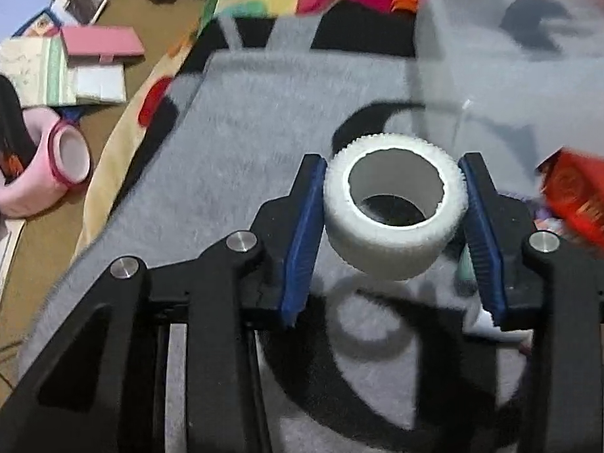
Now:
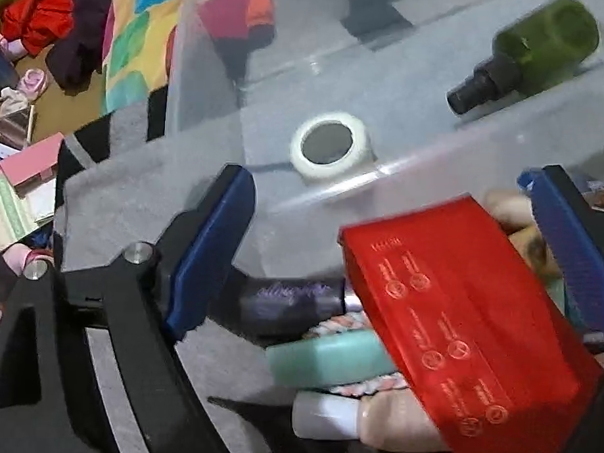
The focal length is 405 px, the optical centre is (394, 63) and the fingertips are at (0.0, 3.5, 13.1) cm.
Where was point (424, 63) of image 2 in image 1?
[578, 80]
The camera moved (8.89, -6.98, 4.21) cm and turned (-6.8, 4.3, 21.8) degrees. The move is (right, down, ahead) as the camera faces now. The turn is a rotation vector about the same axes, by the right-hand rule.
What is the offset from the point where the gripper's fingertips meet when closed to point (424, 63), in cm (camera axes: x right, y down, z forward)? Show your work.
Same point in image 1: (578, 80)
Lens distortion: too large to triangulate
Depth by eye ≈ 25.9 cm
Right of the camera = (x - centre x) * depth / focal length = (424 - 394) * 25.9 / 405 = 1.9 cm
Down from the camera = (y - centre y) * depth / focal length = (63 - 63) * 25.9 / 405 = 0.0 cm
From the fingertips = (right, down, depth) - fingertips = (1.9, 0.0, 25.9) - (0.0, 3.5, 13.1) = (1.9, -3.5, 12.8) cm
If I closed now, would that point be between the fingertips? no
